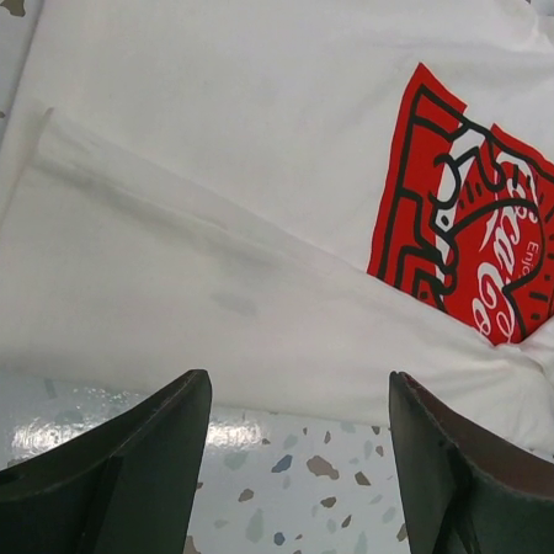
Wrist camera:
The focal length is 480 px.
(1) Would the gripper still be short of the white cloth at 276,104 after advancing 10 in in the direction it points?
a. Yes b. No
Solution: b. No
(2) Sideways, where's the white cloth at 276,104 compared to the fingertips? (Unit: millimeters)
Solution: Left 19 mm.
